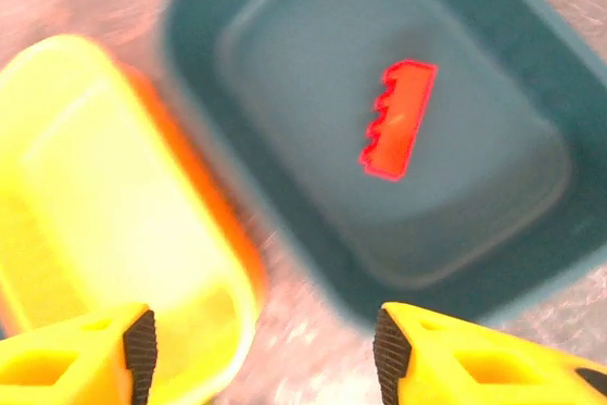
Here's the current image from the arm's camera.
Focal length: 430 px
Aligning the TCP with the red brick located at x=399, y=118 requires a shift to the right.
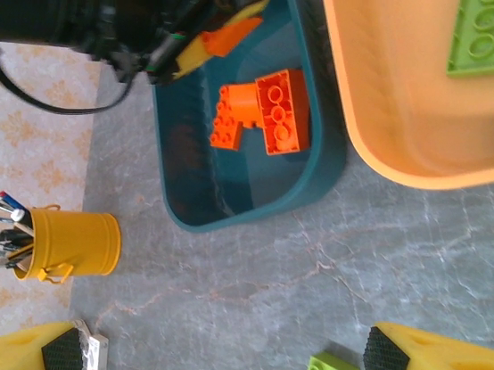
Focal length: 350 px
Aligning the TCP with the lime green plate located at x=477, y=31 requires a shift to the right.
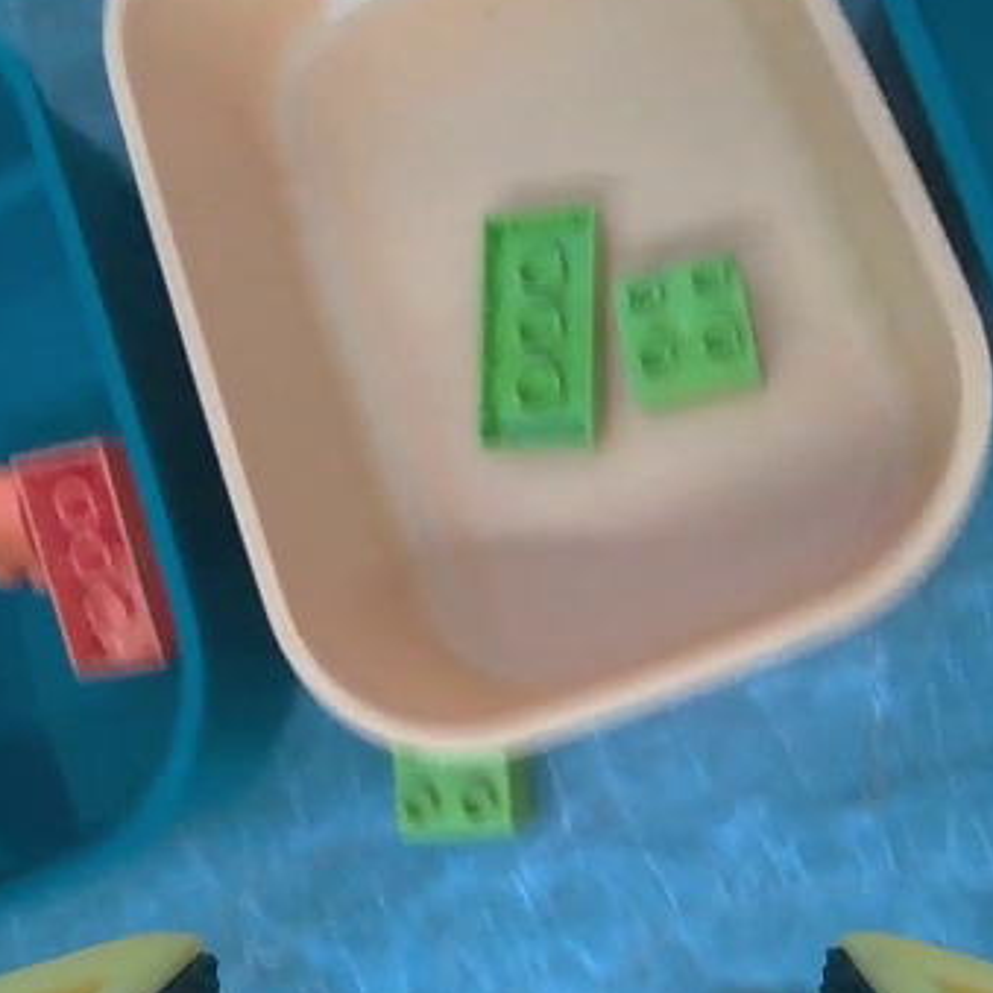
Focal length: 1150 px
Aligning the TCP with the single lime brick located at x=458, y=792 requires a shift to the left.
